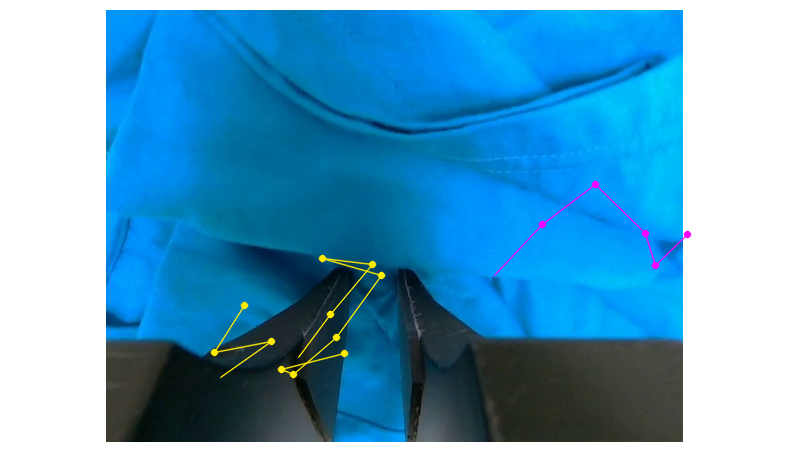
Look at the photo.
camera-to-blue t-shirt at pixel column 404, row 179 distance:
125 millimeters
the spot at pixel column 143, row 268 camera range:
137 millimeters
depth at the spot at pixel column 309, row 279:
144 millimeters
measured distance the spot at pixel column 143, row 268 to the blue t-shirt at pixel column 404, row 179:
97 millimeters
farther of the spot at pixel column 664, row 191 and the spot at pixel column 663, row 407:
The spot at pixel column 664, row 191
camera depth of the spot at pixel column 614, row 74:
116 millimeters
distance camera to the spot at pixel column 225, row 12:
103 millimeters
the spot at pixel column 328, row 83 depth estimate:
112 millimeters
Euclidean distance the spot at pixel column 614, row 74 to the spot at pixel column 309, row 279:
117 millimeters
